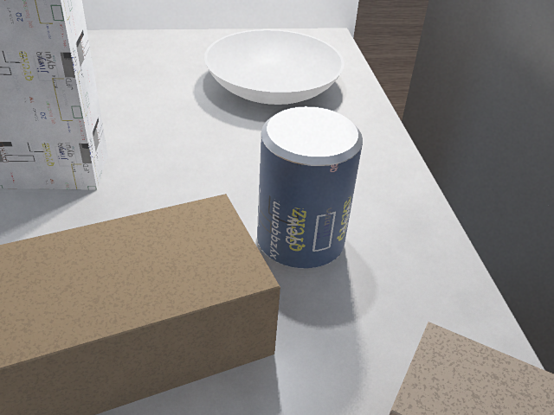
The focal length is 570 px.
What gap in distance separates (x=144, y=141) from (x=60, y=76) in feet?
0.48

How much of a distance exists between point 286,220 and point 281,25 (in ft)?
1.57

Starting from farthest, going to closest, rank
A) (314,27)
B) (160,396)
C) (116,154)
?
(314,27)
(116,154)
(160,396)

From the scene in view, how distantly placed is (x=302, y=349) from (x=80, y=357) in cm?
15.3

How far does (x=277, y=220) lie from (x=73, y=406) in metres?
0.19

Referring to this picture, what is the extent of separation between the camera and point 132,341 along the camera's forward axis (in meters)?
0.33

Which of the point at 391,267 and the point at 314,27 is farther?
the point at 314,27

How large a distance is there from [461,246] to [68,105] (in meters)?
0.35

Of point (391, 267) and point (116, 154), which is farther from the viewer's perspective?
point (116, 154)

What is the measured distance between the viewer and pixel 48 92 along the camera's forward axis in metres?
0.46

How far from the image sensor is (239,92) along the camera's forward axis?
0.62 metres

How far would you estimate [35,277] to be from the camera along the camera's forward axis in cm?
34.5

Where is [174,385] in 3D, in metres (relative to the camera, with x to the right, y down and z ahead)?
(-0.066, 0.115, 0.368)

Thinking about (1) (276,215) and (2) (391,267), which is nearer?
(1) (276,215)

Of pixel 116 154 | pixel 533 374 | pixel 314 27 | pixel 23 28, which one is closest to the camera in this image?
pixel 533 374

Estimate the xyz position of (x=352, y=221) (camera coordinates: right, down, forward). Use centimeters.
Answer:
(6.7, 1.3, 50.6)

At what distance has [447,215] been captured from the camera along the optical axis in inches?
20.46

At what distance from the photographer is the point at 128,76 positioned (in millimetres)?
688

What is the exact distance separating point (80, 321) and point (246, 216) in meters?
0.21

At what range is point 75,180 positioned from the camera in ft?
1.68

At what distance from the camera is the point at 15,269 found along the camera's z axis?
34.9cm

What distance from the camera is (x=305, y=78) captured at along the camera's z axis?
70.0cm

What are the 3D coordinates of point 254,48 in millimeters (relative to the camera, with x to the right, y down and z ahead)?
(-28, -200, 720)
